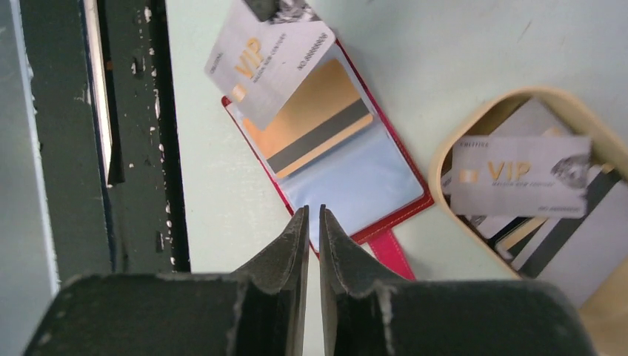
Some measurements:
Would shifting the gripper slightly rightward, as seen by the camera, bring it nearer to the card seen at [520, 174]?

yes

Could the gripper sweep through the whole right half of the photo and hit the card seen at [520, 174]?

yes

